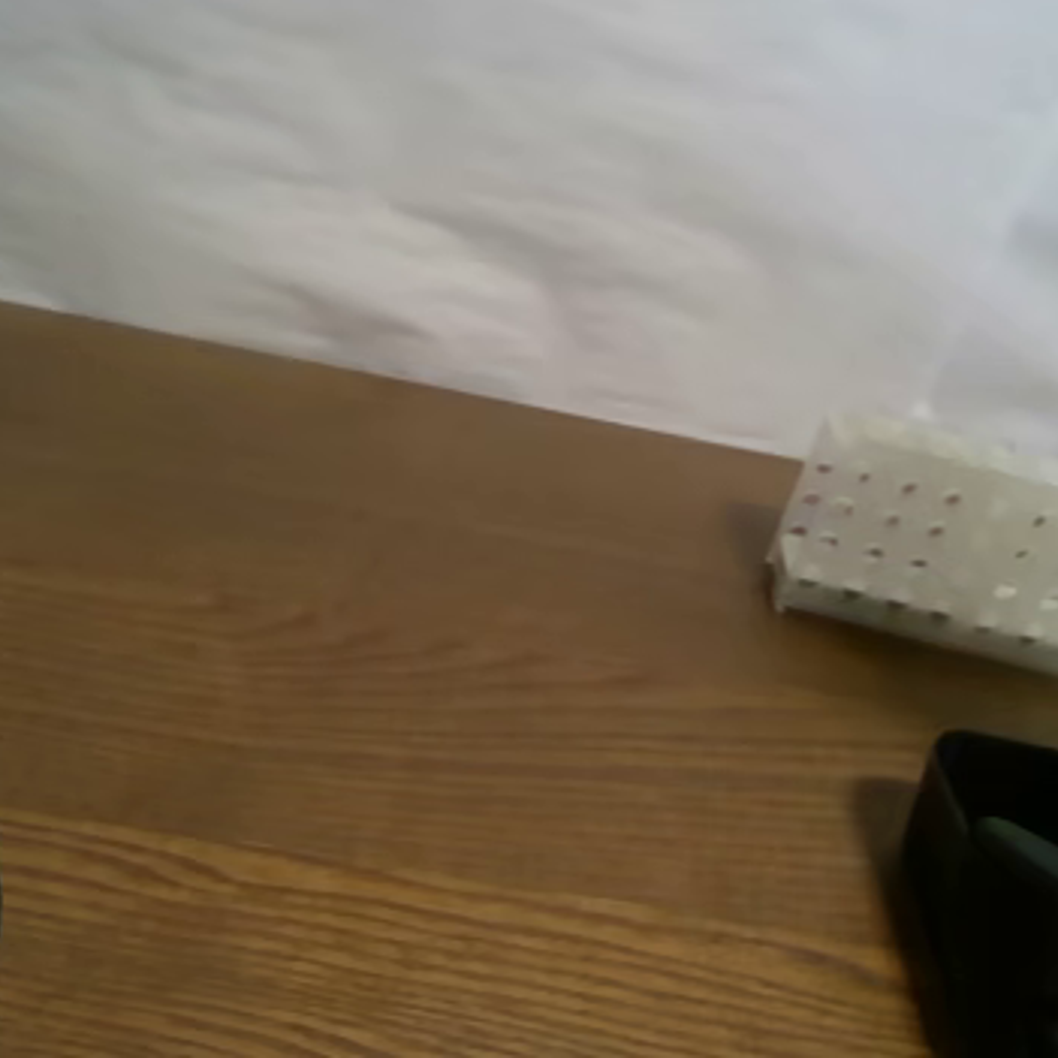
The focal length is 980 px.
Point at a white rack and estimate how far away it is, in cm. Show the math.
Position in the image: (969, 547)
Edge pixels: (954, 648), (1005, 447)
Span in the image = sqrt((1005 - 954)**2 + (648 - 447)**2) = 207 px
Physical span ~ 10.3 cm
Depth = focal length * physical span / span in the image = 980 * 10.3 / 207 = 48.8 cm
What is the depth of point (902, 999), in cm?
30.2
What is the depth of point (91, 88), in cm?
55.7
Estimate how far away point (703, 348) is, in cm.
61.8
